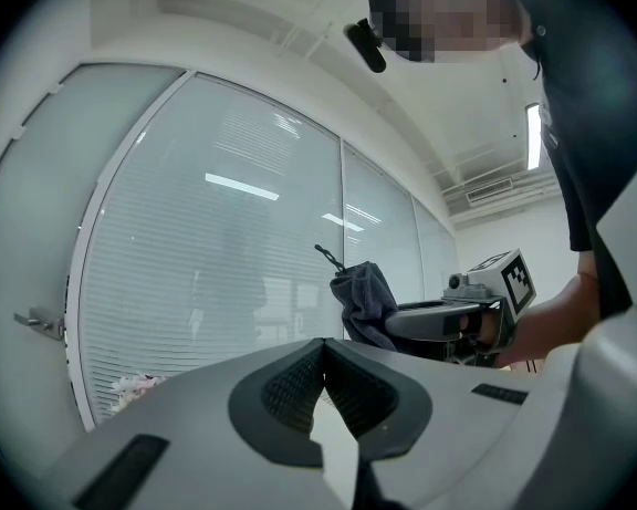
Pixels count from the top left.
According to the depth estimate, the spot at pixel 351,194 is 39.6 in from the camera.
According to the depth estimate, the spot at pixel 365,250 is 38.4 in from the camera.
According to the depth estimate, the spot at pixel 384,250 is 43.0 in from the camera.
